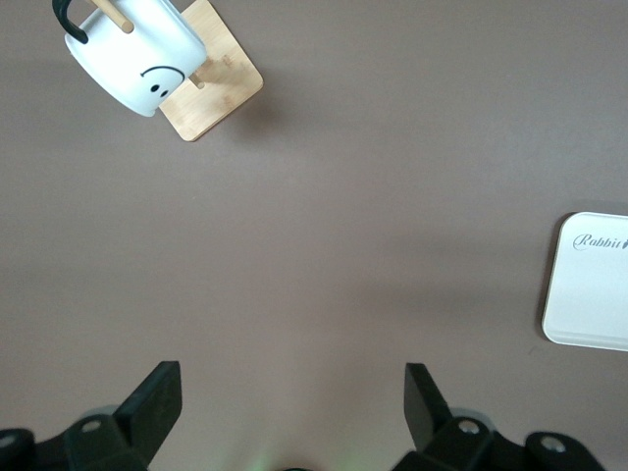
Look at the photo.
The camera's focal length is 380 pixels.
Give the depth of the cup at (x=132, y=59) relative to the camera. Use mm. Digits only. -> 304
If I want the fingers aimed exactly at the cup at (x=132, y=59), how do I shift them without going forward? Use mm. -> left 139, up 195
